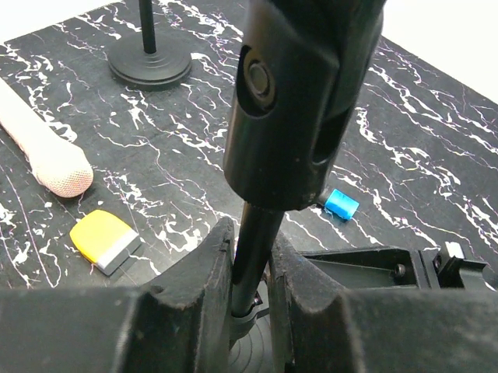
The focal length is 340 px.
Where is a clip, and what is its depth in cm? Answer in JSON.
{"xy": [297, 101], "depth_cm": 7.0}
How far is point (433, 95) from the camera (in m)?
0.54
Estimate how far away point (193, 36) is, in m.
0.52
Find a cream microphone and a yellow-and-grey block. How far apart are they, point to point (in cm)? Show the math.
Cream microphone: at (25, 132), depth ~ 33.2 cm
Yellow-and-grey block: at (104, 239), depth ~ 30.0 cm
Offset across the image ~ 13.9 cm
Depth offset = 33.2 - 30.0 = 3.2 cm
Total distance = sqrt(offset across the image**2 + depth offset**2) = sqrt(13.9**2 + 3.2**2) = 14.3 cm
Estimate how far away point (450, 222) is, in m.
0.41
